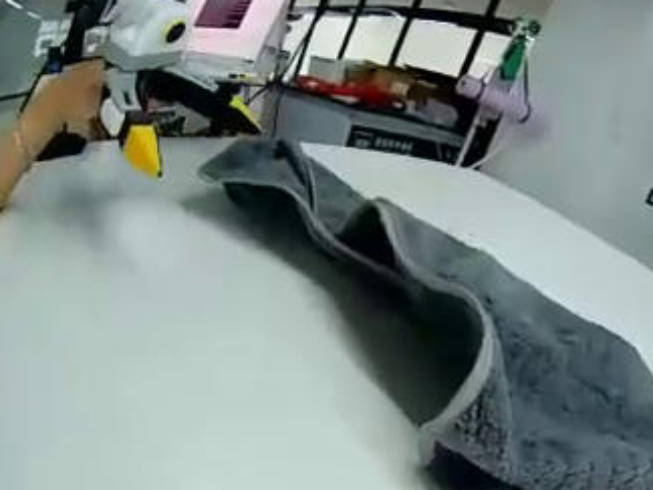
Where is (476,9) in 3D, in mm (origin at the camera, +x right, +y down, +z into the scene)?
(1223, -2399, 3544)

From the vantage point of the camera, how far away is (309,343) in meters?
0.268

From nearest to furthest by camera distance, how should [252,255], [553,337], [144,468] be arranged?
[144,468] → [553,337] → [252,255]

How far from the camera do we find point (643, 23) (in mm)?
1897

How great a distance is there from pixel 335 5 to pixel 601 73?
13.566ft

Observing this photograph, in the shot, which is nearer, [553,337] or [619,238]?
[553,337]

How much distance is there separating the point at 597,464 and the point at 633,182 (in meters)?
2.596

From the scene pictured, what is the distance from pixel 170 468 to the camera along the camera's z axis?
0.533 ft

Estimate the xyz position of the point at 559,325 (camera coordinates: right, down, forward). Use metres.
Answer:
(0.177, 0.058, 0.286)

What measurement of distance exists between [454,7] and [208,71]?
3998mm

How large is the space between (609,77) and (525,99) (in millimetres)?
619

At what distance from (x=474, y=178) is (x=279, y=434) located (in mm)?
1010

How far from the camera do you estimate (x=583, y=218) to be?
2.322 meters

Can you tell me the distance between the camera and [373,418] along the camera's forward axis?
215mm

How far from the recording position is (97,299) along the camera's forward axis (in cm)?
26.6

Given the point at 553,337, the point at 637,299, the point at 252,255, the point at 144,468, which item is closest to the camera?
the point at 144,468

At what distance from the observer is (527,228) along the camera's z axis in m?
0.723

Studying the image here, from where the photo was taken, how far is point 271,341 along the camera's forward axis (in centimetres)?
26.2

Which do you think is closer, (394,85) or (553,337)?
(553,337)

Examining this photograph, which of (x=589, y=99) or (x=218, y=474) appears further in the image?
(x=589, y=99)

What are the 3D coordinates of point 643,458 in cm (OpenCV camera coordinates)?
(18.6, 12.2, 17.6)

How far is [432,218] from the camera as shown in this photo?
60.2cm

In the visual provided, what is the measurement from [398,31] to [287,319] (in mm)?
4814
